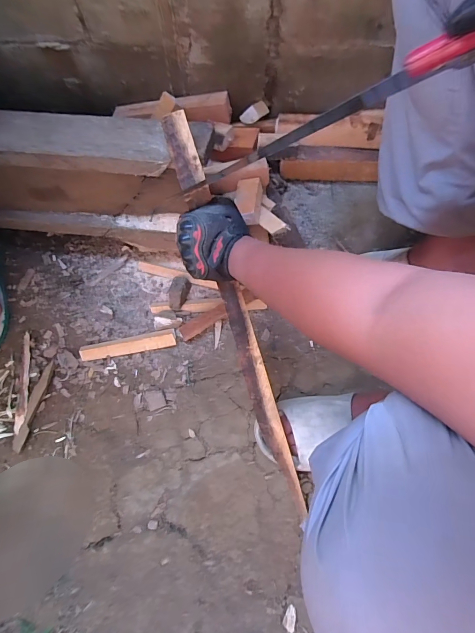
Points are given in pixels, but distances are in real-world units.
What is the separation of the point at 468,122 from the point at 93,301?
0.66 m

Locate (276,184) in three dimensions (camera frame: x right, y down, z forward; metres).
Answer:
(0.081, -0.272, 0.739)

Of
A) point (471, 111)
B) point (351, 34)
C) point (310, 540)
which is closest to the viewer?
point (310, 540)

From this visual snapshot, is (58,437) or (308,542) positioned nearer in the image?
(308,542)

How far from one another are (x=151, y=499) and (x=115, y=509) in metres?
0.06

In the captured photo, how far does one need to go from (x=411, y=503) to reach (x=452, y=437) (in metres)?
0.05

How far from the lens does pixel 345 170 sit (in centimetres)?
71.2

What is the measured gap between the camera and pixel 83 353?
2.200 ft

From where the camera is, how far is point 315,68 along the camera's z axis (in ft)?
2.07

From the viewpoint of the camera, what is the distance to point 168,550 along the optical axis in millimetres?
605

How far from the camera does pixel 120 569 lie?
0.60 meters

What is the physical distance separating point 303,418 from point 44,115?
65.2cm

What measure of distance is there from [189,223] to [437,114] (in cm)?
34.8

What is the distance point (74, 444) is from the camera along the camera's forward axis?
650mm

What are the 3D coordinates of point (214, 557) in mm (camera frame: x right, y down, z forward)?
(-38, 403, 598)

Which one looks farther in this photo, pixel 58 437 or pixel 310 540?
pixel 58 437

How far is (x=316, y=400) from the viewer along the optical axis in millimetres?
607

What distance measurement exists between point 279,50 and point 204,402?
0.63 meters

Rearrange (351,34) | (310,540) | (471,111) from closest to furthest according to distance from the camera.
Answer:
(310,540)
(471,111)
(351,34)

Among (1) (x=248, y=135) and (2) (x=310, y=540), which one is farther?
(1) (x=248, y=135)

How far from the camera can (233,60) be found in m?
0.63

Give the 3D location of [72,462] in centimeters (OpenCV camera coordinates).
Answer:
(-29.9, 26.5, 64.9)

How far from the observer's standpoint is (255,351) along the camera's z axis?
0.55m
